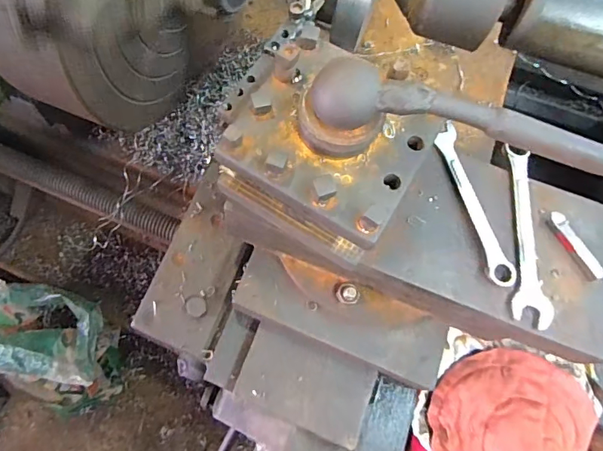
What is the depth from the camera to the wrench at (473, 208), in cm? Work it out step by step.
Edges: (441, 131), (507, 286)
Physical span across the view ≈ 15.3 cm
Span in the image = √((507 - 441)² + (286 - 131)²) = 168 px
Focal length ≈ 460 px
Distance from the camera = focal length × physical span / span in the image = 460 × 15.3 / 168 = 41.9 cm
